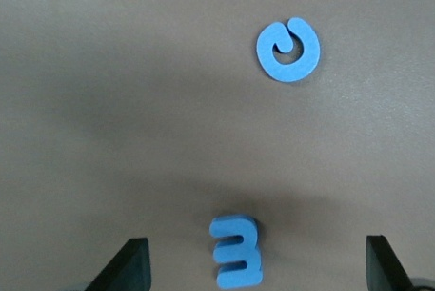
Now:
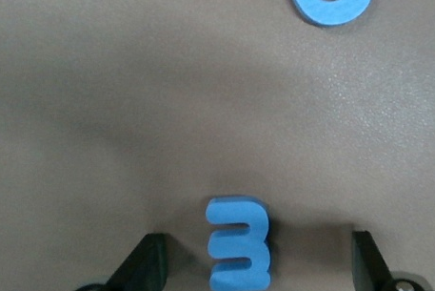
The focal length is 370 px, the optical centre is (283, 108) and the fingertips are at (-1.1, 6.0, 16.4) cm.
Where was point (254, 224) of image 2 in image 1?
[247, 235]
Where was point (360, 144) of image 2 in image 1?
[323, 161]
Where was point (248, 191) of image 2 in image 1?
[240, 207]
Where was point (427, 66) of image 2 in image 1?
[369, 107]
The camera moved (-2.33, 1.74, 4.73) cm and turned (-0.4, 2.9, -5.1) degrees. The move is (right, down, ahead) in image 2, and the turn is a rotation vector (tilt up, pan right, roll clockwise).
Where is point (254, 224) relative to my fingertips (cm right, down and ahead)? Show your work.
In image 1: (247, 235)
Lens distortion: small
Corrected for the turn = (247, 235) rotated by (0.4, -2.9, 5.1) degrees = (217, 228)
Parallax in x = 217 - 254 = -37 px
Pixels from centre = 217 - 283 = -66 px
Depth = (focal length * move right - pixels from centre * move ahead) / parallax = (370 * (-2.33) - (-66) * 4.73) / (-37) = (-862.1 - (-312.18)) / (-37) = -549.92 / (-37) = 14.9 cm
Right of the camera = (x - centre x) * depth / focal length = (254 - 283) * 14.9 / 370 = -1.2 cm
Down from the camera = (y - centre y) * depth / focal length = (224 - 108) * 14.9 / 370 = 4.7 cm
Offset = (right, down, depth) - fingertips = (-1.2, 4.7, 14.9) - (-1.1, 6.0, 16.4) = (-0.1, -1.3, -1.5) cm
Between the fingers? maybe
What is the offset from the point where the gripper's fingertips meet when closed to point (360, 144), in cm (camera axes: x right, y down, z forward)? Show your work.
In image 1: (323, 161)
Lens distortion: small
Corrected for the turn = (323, 161) rotated by (0.4, -2.9, 5.1) degrees = (299, 161)
Parallax in x = 299 - 360 = -61 px
Pixels from centre = 299 - 283 = 16 px
Depth = (focal length * move right - pixels from centre * move ahead) / parallax = (370 * (-2.33) - 16 * 4.73) / (-61) = (-862.1 - 75.68) / (-61) = -937.78 / (-61) = 15.4 cm
Right of the camera = (x - centre x) * depth / focal length = (360 - 283) * 15.4 / 370 = 3.2 cm
Down from the camera = (y - centre y) * depth / focal length = (144 - 108) * 15.4 / 370 = 1.5 cm
Offset = (right, down, depth) - fingertips = (3.2, 1.5, 15.4) - (-1.1, 6.0, 16.4) = (4.3, -4.5, -1.0) cm
Between the fingers? no
